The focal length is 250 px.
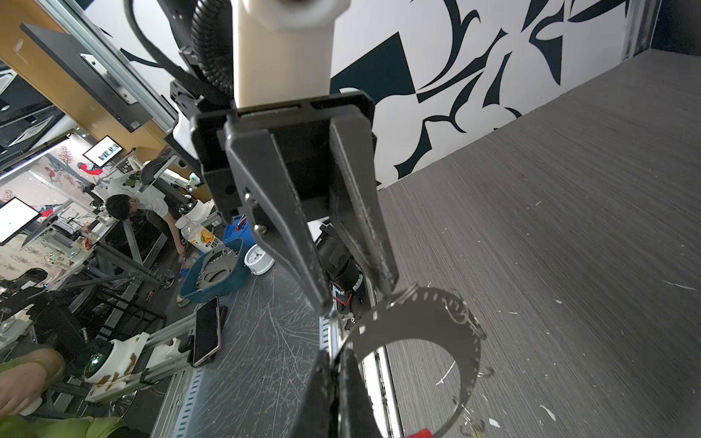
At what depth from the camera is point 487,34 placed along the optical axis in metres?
0.549

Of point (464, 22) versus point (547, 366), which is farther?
point (464, 22)

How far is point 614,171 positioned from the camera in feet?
1.347

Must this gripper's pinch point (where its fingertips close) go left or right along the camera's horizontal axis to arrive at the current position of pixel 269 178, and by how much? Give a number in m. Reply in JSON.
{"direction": "left", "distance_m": 0.027}

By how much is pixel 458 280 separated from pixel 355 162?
0.396m

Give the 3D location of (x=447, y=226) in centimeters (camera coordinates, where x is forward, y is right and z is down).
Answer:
(50.9, 23.6, 1.0)

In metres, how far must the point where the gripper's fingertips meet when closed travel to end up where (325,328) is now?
0.437

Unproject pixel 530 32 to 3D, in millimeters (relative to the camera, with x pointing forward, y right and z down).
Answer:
(552, 442, -398)

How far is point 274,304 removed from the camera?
62.2cm

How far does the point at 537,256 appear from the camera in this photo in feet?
1.280

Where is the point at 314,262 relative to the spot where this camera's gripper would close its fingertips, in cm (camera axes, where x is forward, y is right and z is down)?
(0.1, -0.6, -3.6)

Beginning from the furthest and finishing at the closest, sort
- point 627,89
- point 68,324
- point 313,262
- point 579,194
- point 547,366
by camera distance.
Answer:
point 68,324 > point 627,89 > point 579,194 > point 547,366 > point 313,262

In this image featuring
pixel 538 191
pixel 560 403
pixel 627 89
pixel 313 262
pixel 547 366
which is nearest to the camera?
pixel 313 262

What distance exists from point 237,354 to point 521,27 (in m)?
0.948

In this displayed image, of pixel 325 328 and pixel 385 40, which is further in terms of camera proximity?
pixel 385 40

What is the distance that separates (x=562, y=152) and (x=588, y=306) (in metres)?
0.299

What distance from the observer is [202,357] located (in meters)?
0.597

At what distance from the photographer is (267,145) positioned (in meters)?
0.113

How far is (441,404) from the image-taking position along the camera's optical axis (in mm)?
337

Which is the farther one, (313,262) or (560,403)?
(560,403)

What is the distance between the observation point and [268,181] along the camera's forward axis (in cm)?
10.6

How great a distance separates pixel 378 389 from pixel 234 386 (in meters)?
0.326

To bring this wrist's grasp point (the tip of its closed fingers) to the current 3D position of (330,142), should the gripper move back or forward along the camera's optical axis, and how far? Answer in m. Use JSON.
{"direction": "forward", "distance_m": 0.038}

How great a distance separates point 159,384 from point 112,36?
79.1cm

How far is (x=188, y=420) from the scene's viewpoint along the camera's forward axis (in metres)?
0.530

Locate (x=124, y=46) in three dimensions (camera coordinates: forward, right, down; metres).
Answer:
(0.521, -0.444, -0.350)

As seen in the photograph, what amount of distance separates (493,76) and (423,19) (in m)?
0.228
